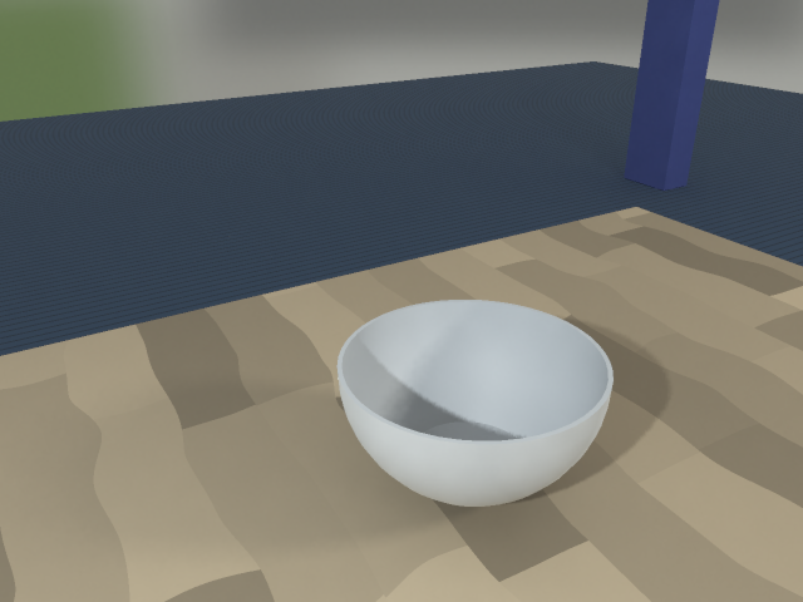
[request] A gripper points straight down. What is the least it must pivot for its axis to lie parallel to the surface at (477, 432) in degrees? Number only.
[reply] 90
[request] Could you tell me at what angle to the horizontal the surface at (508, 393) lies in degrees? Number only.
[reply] 50
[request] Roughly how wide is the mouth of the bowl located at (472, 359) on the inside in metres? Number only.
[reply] 0.12
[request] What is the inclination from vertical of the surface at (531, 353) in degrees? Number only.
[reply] 18
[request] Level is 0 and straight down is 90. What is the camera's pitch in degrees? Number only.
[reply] 26
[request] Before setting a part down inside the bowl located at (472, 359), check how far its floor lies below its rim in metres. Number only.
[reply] 0.06
